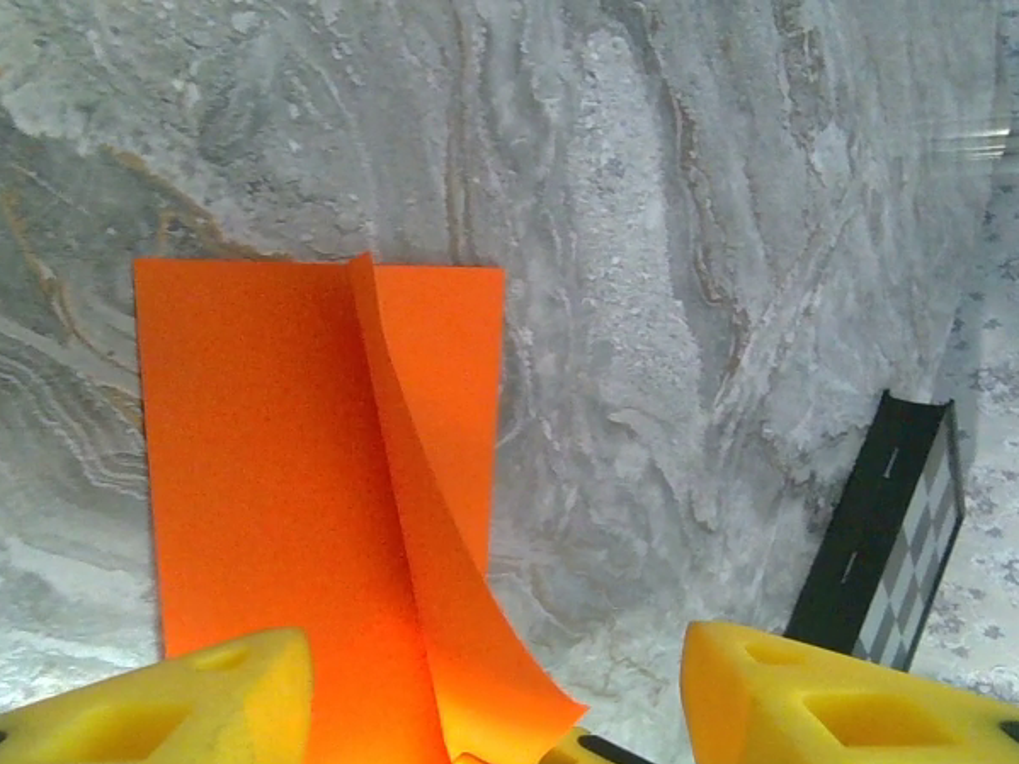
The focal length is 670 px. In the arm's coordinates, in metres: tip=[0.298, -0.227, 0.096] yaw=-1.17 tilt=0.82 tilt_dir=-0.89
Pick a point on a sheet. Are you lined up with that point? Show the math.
Sheet: pixel (271, 511)
Going straight down, the gripper lands at: (233, 508)
Offset right in the image ~ 0.008 m
Offset up in the image ~ -0.004 m
Image right, in the arm's axes = (cos(yaw), sin(yaw)) = (cos(-1.17), sin(-1.17)) = (0.390, -0.921)
Image up, in the arm's axes = (-sin(yaw), cos(yaw)) = (0.921, 0.390)
Move = offset right * image right + offset up * image up = 0.008 * (0.390, -0.921) + (-0.004) * (0.921, 0.390) = (-0.001, -0.009) m
New position = tip + move = (0.298, -0.227) + (-0.001, -0.009) = (0.297, -0.236) m
Distance to move = sqrt((-0.001)**2 + (-0.009)**2) = 0.009 m
Lined up (within 0.02 m)? 0.009 < 0.02, so yes
